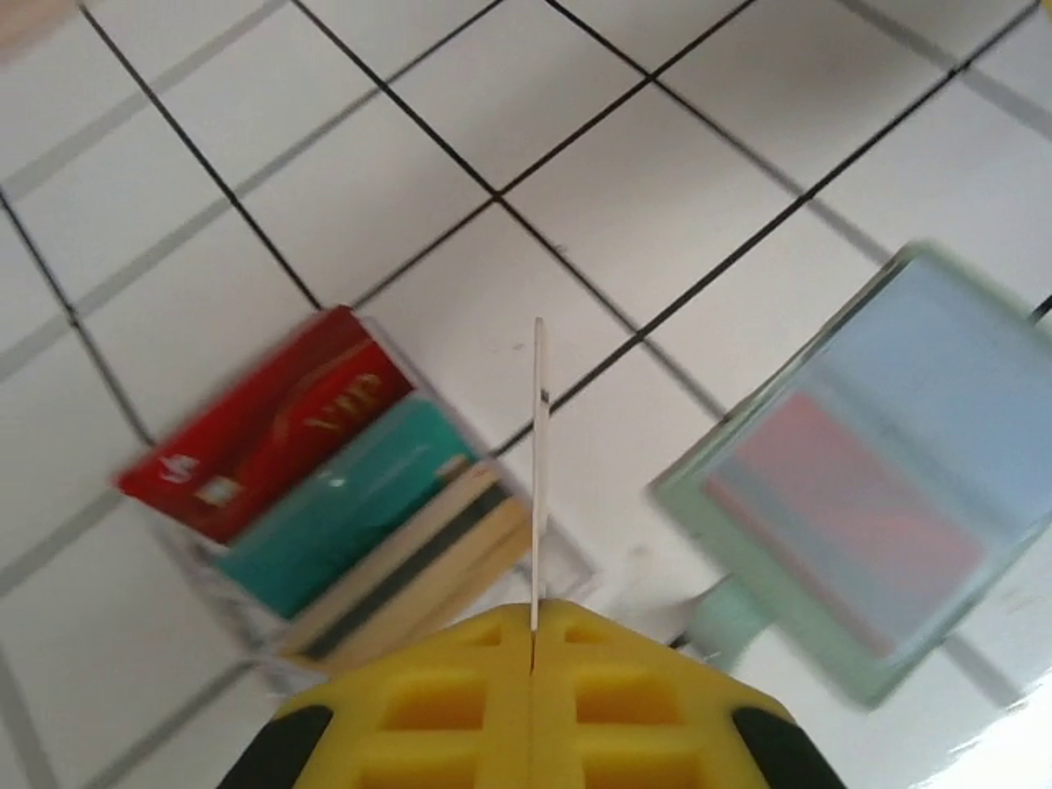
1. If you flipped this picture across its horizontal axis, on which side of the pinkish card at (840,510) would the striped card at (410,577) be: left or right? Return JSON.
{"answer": "left"}
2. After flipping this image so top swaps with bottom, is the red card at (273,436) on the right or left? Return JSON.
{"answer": "left"}
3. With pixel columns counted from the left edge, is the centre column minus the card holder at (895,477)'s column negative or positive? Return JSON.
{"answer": "negative"}
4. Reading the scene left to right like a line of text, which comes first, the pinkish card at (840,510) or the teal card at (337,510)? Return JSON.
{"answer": "the teal card"}
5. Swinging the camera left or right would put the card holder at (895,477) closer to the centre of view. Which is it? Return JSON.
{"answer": "right"}
